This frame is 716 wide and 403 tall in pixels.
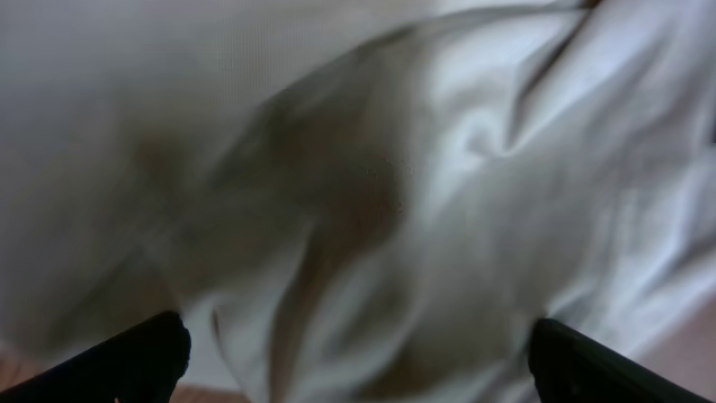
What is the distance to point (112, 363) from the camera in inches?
2.71

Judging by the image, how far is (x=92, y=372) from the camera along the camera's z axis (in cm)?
6.4

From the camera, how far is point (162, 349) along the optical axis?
0.277ft

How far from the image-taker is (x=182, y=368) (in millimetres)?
95
